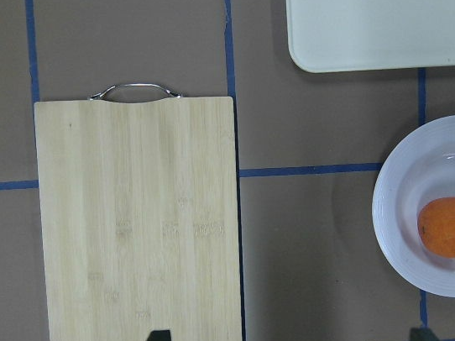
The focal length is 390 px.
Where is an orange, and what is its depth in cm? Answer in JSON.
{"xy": [452, 223], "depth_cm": 44.4}
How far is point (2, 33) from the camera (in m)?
0.473
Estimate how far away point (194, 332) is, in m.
0.500
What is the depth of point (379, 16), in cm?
48.2
